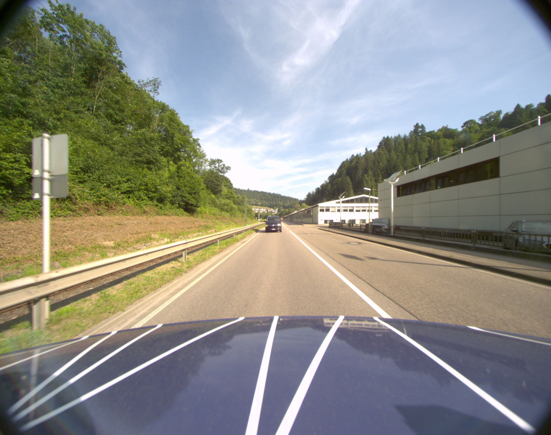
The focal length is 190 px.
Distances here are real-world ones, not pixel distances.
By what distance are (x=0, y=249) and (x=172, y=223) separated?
14.5 metres

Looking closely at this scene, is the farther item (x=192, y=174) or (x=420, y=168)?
(x=192, y=174)

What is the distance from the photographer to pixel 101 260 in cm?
1054

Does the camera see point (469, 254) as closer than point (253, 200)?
Yes

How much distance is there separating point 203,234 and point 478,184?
1075 inches

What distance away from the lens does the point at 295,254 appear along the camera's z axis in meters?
8.85

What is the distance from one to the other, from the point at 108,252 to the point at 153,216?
11177 mm

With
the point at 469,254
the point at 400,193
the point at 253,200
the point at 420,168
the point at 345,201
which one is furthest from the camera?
the point at 253,200

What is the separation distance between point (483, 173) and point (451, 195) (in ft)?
8.73

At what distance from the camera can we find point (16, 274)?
7.22 m

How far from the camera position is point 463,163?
52.6ft

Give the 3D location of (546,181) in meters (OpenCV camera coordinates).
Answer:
(15.53, -2.22, 11.15)

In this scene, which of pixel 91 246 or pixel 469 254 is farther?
pixel 91 246

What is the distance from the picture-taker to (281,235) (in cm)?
1934

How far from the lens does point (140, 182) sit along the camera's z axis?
2063cm

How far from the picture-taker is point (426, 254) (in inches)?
307

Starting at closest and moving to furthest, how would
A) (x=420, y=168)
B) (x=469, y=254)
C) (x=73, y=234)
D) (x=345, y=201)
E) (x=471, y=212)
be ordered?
(x=469, y=254), (x=73, y=234), (x=471, y=212), (x=420, y=168), (x=345, y=201)

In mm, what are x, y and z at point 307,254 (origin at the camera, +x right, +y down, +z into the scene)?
(1382, 1592, 8786)

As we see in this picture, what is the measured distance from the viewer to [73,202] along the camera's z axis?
13.7 m

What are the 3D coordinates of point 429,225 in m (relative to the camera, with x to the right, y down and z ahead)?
(15.61, 0.64, 19.80)

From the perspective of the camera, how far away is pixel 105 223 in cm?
1442

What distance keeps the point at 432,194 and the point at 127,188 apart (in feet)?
101

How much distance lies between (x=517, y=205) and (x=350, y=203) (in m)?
29.6
